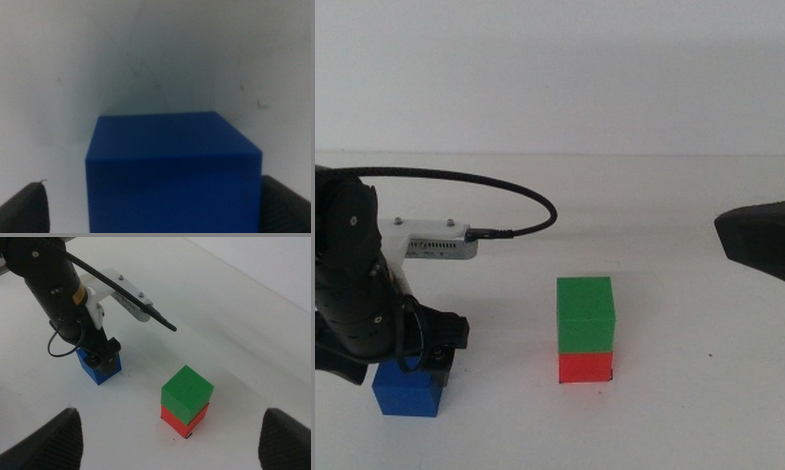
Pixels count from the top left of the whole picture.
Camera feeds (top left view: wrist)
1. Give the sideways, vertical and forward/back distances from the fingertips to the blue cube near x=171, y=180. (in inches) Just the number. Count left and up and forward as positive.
[-0.2, +0.8, -0.6]
